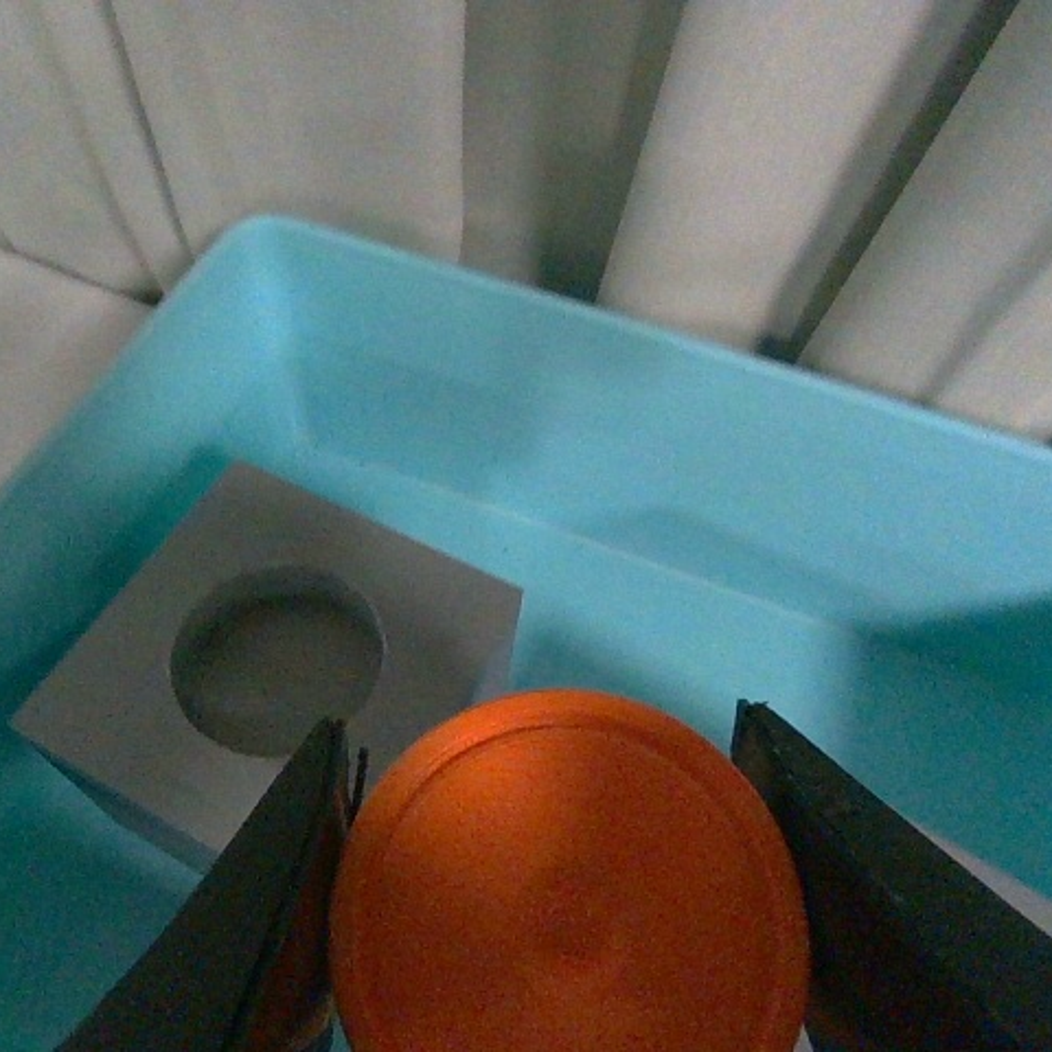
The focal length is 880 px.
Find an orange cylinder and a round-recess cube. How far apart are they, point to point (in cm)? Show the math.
Orange cylinder: at (570, 888), depth ≈ 8.1 cm
Round-recess cube: at (270, 667), depth ≈ 21.6 cm
Gap in the image plane ≈ 5.3 cm
Depth gap = 21.6 - 8.1 = 13.5 cm
Total distance = sqrt(gap in the image plane^2 + depth gap^2) = sqrt(5.3^2 + 13.5^2) = 14.5 cm
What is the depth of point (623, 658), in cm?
30.2
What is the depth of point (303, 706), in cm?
20.9
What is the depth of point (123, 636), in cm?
21.2
